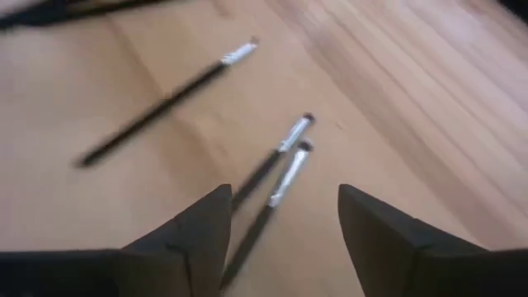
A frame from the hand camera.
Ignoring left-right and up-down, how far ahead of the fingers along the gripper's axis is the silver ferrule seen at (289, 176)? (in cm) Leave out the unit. 4.5
